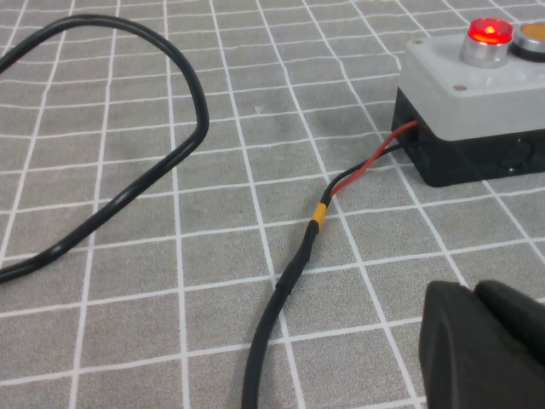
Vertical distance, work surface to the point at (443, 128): 4 cm.
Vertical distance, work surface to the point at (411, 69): 6 cm.
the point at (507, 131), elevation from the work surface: 4 cm.
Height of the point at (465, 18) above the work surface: 0 cm.
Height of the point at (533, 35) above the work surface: 8 cm.
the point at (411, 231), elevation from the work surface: 0 cm.
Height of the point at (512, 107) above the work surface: 5 cm.
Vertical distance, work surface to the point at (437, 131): 4 cm.
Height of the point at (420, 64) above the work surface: 6 cm.
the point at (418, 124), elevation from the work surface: 3 cm.
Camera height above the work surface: 21 cm.
